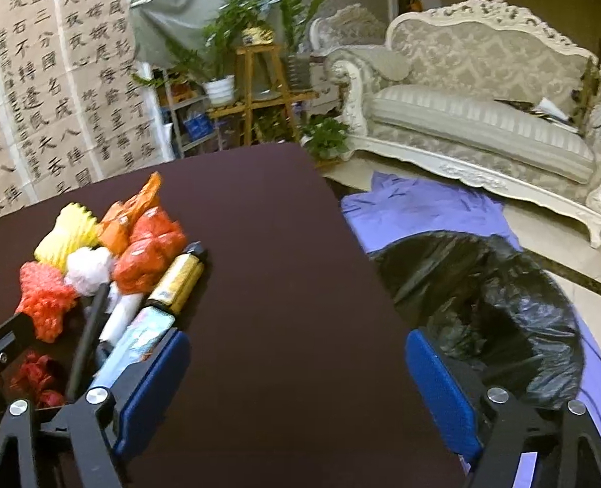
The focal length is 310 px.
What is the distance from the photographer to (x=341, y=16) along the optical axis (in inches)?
108.28

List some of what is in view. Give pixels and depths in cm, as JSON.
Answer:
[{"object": "black trash bag", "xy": [484, 308], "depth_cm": 34.7}]

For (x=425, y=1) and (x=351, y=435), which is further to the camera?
(x=425, y=1)

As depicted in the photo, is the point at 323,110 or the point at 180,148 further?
the point at 323,110

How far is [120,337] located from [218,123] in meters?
1.69

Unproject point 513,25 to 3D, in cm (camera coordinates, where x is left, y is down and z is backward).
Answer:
(-139.4, -144.6, -127.8)

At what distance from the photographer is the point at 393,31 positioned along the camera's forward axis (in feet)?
6.00

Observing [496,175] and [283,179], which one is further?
[496,175]

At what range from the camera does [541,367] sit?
0.23 m

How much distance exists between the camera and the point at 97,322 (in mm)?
181

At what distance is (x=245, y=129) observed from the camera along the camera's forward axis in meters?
1.39

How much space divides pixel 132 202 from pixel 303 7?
1.54 meters

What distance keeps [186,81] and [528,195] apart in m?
1.85

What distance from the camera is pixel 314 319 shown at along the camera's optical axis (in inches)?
7.83

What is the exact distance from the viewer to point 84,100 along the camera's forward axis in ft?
2.85

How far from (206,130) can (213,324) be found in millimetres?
1639

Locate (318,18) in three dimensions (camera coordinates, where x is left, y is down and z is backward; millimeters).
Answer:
(-184, -2319, -2569)

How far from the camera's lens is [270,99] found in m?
1.36
